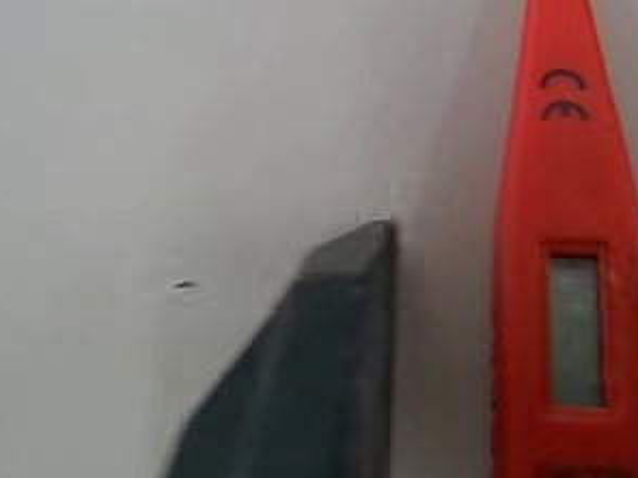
Question: The orange tester pen @ (572, 339) vs pixel (80, 386), which is nearer the lens? Answer in a sentence.
Answer: Of the orange tester pen @ (572, 339) and pixel (80, 386), the one in front from the camera's view is the orange tester pen @ (572, 339).

Question: I want to know how far pixel (240, 80) is from the camera. Answer in a sentence.
Answer: Pixel (240, 80) is at a depth of 115 mm.

Question: I'd like to know the distance between the orange tester pen @ (572, 339) and pixel (80, 380). Answer in a sentence.
Answer: The estimated distance from pixel (80, 380) to the orange tester pen @ (572, 339) is 58 mm.

Question: How far is pixel (595, 93) from me, looking through this camera? Answer in a sentence.
Answer: Pixel (595, 93) is at a depth of 98 mm.

Question: what is distance between pixel (430, 304) and pixel (240, 80)
Answer in a sentence.
Answer: The actual distance between pixel (430, 304) and pixel (240, 80) is close to 40 mm.

Question: I want to know how far pixel (197, 143) is from the camera. Answer in a sentence.
Answer: In camera coordinates, pixel (197, 143) has a depth of 114 mm.

Question: Range to pixel (80, 380)? Answer in a sentence.
Answer: Pixel (80, 380) is at a depth of 107 mm.

Question: How far away does pixel (460, 91) sit from the point where this was shot? Answer in a sentence.
Answer: The photo places pixel (460, 91) at a depth of 108 mm.

